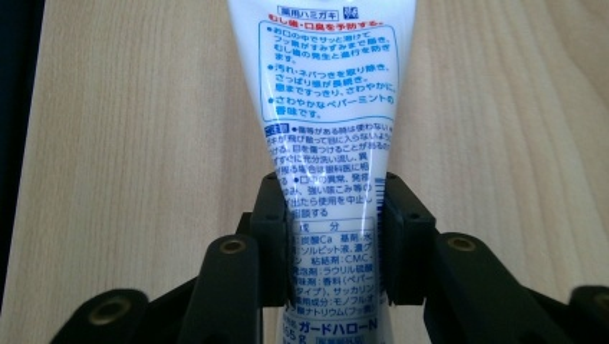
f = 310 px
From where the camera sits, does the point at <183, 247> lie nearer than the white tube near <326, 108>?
No
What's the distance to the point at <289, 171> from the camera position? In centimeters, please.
7.8
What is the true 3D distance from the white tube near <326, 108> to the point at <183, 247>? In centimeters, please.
8.6
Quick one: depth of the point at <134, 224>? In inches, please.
5.0
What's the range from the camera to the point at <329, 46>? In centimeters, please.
8.0
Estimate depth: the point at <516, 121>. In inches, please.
5.3
